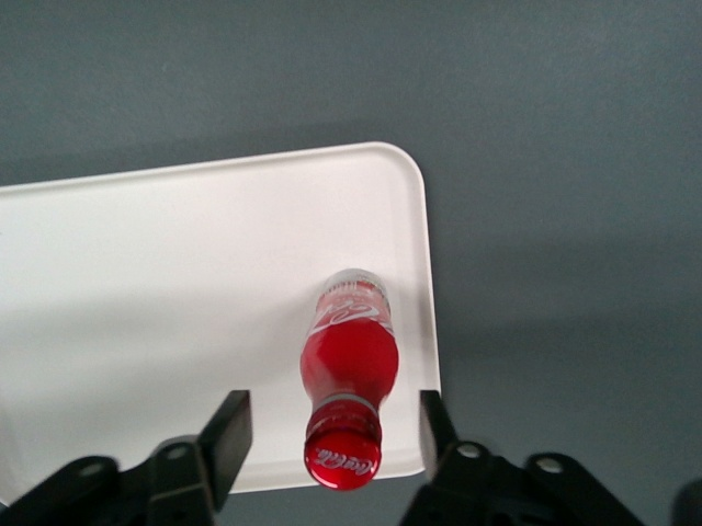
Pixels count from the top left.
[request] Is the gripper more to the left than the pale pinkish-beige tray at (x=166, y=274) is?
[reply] No.
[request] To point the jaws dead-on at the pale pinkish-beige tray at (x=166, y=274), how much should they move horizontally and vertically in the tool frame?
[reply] Left: 13.6cm; up: 2.3cm.
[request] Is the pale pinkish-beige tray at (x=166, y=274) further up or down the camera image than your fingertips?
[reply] Up.
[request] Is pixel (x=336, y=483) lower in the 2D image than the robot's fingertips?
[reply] Yes.
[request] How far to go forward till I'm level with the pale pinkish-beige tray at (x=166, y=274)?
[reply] 17.0cm.
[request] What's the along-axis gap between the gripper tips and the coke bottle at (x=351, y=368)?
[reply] 4.1cm.
